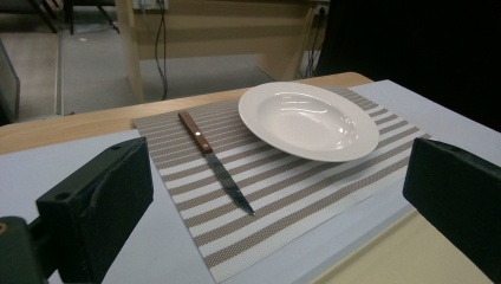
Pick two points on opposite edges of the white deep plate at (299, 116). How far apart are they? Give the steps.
Physical size ≈ 20.8 cm
Edge pixels: (241, 99), (376, 144)
Size in the image = √((376 - 241)² + (144 - 99)²) = 142 px
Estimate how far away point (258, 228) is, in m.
0.26
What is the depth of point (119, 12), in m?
1.40
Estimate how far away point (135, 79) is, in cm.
152.2
